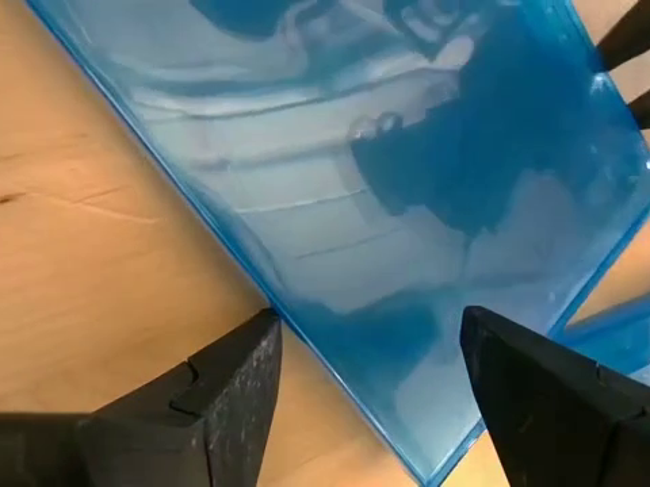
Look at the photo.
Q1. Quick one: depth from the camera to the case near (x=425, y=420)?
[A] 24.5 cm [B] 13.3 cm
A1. [B]

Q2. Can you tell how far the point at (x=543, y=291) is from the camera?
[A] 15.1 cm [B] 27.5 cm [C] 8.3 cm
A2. [A]

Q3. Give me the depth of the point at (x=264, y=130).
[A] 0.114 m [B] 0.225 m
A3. [A]

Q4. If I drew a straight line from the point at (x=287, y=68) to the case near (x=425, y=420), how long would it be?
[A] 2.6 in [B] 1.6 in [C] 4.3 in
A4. [C]

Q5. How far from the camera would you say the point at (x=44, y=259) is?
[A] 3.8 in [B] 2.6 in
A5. [A]

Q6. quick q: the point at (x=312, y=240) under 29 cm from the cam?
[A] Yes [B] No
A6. [A]

